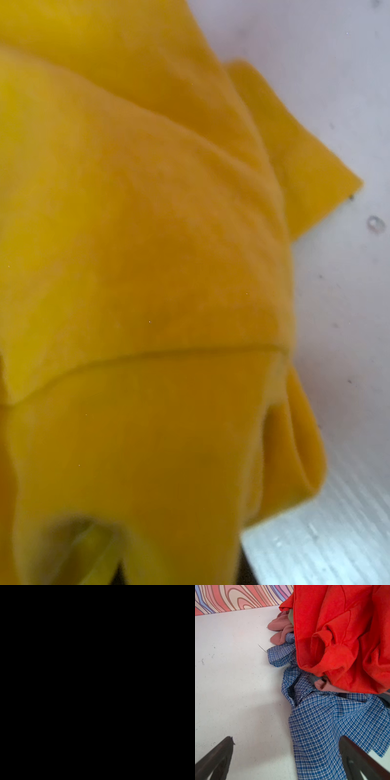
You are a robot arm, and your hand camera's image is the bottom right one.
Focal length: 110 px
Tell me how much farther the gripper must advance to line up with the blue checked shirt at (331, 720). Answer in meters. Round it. 0.07
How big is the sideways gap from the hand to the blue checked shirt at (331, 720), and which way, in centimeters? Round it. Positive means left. -8
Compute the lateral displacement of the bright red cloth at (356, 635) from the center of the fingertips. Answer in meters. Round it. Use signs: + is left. -0.11
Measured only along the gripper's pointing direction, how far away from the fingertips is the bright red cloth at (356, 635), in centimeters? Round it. 11
